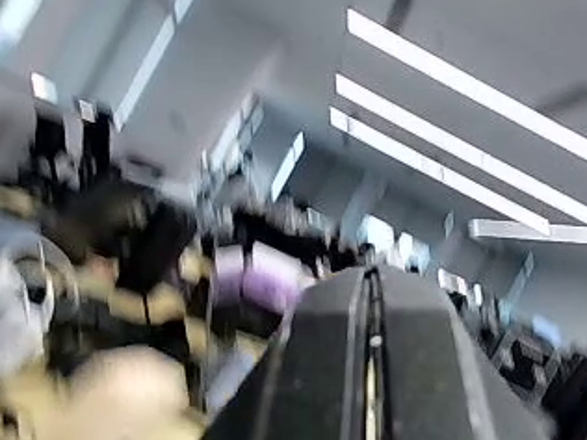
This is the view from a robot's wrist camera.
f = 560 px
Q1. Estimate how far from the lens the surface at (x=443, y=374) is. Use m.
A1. 0.063

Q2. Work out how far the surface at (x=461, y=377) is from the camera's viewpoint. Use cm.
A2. 6.3

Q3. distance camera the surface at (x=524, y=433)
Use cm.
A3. 5.9

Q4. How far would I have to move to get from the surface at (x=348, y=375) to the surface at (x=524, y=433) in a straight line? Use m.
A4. 0.021

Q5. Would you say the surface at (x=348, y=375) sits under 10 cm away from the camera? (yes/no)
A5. yes

